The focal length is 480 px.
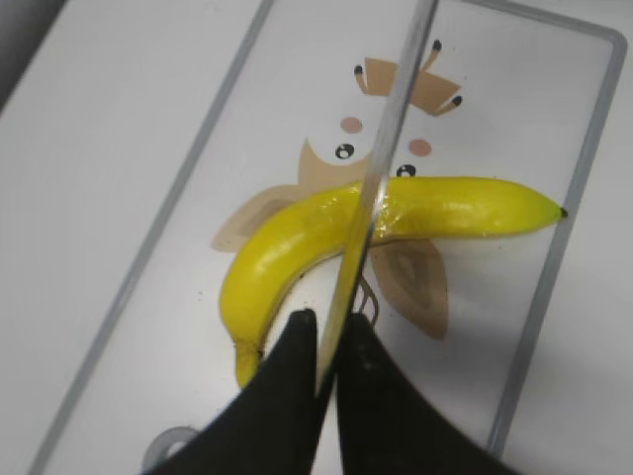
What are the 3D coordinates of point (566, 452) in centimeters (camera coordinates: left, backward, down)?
(-12.1, -24.0, 11.3)

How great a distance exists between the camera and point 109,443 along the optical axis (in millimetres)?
262

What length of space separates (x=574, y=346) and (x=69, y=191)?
0.968 ft

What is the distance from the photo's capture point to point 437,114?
0.897 feet

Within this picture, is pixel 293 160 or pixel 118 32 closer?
pixel 293 160

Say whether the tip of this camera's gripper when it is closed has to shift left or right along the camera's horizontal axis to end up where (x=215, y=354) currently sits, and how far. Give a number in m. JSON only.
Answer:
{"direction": "left", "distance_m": 0.059}

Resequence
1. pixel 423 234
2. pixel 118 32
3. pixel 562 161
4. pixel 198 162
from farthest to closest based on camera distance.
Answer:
pixel 118 32, pixel 198 162, pixel 562 161, pixel 423 234

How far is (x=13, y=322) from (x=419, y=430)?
11.32 inches

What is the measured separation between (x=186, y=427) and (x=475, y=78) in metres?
0.25

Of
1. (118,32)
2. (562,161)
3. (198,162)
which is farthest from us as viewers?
(118,32)

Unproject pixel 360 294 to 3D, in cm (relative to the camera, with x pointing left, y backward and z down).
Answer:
(-2.2, -26.0, 3.8)

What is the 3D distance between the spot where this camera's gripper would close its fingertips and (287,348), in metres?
0.03

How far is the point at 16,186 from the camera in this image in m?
0.30

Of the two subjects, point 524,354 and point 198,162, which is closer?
point 524,354

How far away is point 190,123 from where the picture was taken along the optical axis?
292 millimetres

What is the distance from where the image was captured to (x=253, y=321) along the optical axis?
0.23 m

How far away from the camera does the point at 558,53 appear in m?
0.27

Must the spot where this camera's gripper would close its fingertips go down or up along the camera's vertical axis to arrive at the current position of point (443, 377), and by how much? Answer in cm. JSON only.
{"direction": "down", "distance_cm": 4.6}

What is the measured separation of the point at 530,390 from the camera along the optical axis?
248 mm

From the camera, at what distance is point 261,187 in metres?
0.28

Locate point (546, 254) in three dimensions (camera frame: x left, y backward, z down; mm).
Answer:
(-118, -253, 16)

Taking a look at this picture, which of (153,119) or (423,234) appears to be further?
(153,119)

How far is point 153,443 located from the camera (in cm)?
25.9

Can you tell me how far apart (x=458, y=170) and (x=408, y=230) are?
56 mm

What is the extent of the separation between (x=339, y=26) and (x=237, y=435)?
10.46 inches

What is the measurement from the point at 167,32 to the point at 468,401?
276 mm

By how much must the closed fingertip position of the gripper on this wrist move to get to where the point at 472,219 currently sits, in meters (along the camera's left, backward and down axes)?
(-0.070, -0.111, -0.034)
